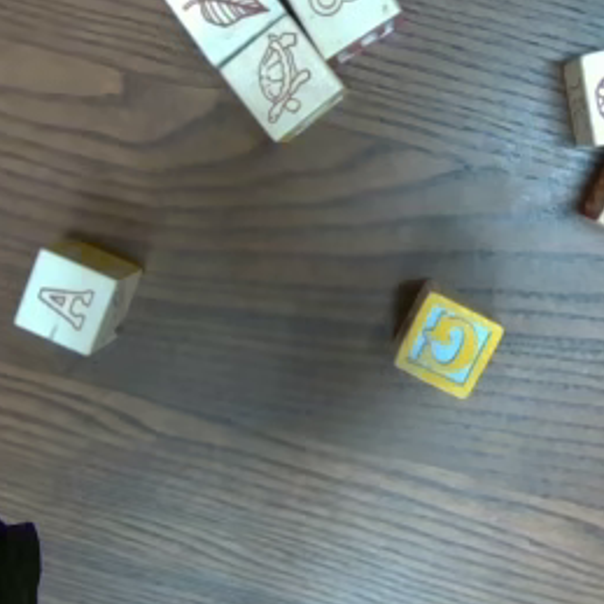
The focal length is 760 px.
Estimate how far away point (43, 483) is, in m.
0.31
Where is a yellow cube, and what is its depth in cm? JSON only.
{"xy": [451, 336], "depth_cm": 26.5}
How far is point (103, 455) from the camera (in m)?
0.31
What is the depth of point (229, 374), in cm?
30.1
